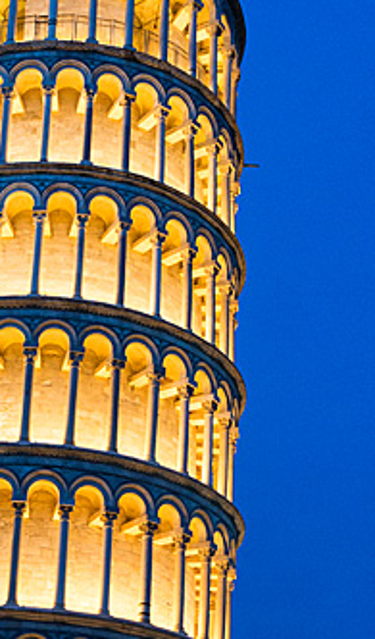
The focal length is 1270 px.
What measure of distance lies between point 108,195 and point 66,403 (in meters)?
5.98

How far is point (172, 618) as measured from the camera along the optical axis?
3189 cm

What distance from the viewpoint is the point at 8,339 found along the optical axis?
108 ft

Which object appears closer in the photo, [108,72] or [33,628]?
[33,628]

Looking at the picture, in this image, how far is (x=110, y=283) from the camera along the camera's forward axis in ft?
112

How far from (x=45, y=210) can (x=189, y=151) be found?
5409 mm

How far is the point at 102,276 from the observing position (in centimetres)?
3413

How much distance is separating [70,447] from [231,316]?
9457mm

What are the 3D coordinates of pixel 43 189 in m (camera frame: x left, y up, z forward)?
(3.84, 3.43, 33.93)

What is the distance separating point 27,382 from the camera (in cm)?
3148

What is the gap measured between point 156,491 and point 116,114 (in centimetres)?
1086

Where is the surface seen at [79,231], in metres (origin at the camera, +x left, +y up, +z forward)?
(2.85, 2.30, 33.70)

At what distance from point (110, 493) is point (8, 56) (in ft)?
42.7

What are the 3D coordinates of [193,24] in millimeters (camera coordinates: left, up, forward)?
(-154, 8861, 39112)

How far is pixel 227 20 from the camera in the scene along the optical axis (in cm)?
4134

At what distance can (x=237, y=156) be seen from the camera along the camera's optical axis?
1602 inches

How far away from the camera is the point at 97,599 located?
30.3m

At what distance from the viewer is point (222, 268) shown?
121 ft

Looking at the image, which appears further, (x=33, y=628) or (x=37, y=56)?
(x=37, y=56)

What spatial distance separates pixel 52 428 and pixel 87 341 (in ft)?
8.04
